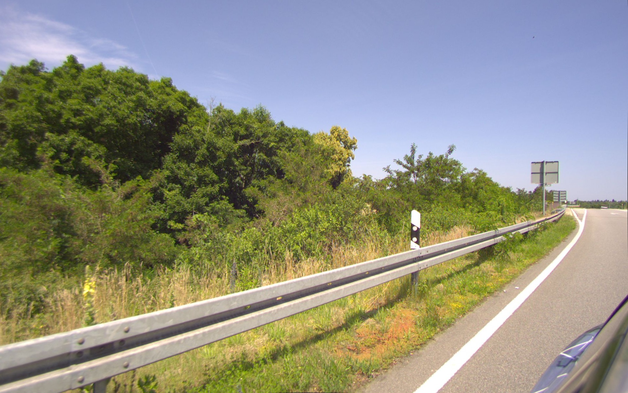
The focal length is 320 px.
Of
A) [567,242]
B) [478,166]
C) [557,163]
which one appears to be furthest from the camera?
[478,166]

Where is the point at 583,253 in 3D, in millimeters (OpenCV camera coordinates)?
(7385, 1570, 8774)

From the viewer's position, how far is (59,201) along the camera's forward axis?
7421mm

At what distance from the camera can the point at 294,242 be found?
792cm

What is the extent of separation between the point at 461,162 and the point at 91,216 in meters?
21.5

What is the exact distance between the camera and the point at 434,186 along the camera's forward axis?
2616cm

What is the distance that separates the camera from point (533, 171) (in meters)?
26.3

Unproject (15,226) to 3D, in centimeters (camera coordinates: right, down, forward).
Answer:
(-692, 76, 762)

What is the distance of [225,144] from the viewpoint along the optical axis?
82.9ft

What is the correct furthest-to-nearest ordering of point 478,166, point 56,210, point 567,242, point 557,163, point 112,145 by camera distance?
point 478,166 > point 557,163 > point 112,145 > point 567,242 > point 56,210

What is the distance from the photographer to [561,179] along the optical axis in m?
25.3

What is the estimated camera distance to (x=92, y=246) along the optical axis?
7373 mm

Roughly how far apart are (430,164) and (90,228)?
76.6 ft

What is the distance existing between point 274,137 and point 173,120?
12155mm

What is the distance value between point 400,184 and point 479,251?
14.6m

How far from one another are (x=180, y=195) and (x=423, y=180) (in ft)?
55.9

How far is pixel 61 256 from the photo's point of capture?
7.88m

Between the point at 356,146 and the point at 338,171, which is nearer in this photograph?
the point at 338,171

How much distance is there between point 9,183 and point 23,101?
20810 mm

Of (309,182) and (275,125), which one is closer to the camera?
(309,182)

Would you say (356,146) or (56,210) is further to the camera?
(356,146)

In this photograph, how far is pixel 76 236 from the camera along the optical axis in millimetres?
8265

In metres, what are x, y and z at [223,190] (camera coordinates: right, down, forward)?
(-7.61, -0.21, 28.67)
